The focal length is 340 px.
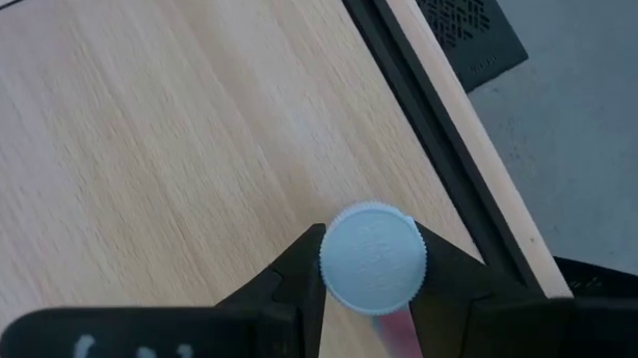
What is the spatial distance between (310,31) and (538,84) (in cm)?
121.6

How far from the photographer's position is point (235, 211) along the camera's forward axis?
0.477 feet

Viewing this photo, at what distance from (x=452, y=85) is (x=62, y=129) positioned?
0.20 metres

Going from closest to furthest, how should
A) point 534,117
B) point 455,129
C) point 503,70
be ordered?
point 455,129, point 503,70, point 534,117

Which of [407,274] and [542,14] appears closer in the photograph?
[407,274]

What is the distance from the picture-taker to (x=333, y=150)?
14.9cm

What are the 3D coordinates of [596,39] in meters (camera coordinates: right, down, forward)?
(0.949, -0.475, 1.115)

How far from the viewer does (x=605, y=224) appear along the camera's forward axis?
106.5 cm

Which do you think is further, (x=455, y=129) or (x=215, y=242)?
(x=455, y=129)

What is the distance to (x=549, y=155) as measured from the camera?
1.07m

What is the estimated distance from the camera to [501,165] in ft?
0.64

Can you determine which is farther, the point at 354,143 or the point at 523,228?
the point at 523,228

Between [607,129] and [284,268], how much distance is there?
4.662 ft

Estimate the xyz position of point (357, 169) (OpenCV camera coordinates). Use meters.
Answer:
(0.017, -0.004, 0.149)

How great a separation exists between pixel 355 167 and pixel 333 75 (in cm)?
4.3

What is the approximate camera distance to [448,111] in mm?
185

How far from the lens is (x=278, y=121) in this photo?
14.9 cm

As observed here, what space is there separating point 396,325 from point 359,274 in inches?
3.06

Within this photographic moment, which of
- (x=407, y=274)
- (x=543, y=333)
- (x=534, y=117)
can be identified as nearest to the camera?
(x=543, y=333)

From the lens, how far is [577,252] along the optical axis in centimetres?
105.2

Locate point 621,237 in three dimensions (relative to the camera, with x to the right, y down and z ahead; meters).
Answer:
(0.992, 0.191, 1.065)

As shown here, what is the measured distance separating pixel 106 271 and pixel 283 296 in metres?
0.12

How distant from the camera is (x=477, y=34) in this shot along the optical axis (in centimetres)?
48.4
